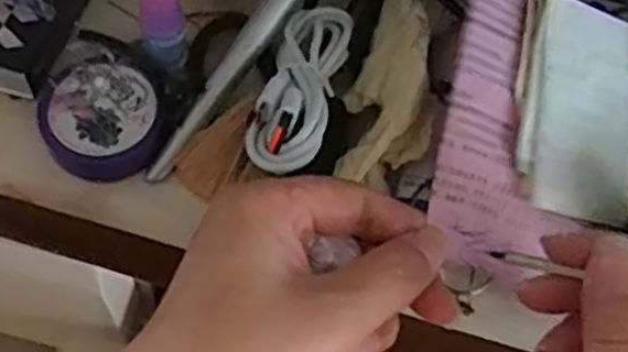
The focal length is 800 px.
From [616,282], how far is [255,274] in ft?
0.35

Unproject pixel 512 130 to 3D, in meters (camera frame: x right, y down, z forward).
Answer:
(0.074, -0.017, 0.300)

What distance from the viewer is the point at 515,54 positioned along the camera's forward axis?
30.4 cm

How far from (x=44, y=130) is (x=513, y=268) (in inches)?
7.66

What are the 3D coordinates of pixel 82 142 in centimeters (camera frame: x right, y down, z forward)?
(-9.4, -1.4, 32.3)

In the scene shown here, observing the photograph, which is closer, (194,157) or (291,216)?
(291,216)

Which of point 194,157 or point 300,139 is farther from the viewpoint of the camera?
point 194,157

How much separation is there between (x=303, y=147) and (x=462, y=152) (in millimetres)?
57

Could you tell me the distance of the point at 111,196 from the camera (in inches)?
13.37

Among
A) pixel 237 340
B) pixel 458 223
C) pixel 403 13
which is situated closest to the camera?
pixel 237 340

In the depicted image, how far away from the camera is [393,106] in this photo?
30.8cm

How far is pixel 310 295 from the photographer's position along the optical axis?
238mm

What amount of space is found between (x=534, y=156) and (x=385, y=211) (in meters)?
0.06

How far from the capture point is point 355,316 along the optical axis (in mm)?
241

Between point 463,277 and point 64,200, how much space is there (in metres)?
0.17

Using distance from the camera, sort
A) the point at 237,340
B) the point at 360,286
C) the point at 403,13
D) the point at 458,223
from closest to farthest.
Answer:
the point at 237,340 → the point at 360,286 → the point at 458,223 → the point at 403,13

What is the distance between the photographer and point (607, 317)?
24.0 cm

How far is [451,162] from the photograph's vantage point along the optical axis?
11.36 inches

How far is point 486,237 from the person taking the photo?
29.2cm

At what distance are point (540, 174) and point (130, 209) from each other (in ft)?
0.55

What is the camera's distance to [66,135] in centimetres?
32.5

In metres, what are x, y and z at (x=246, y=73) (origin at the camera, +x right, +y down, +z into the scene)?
(-0.029, -0.044, 0.338)
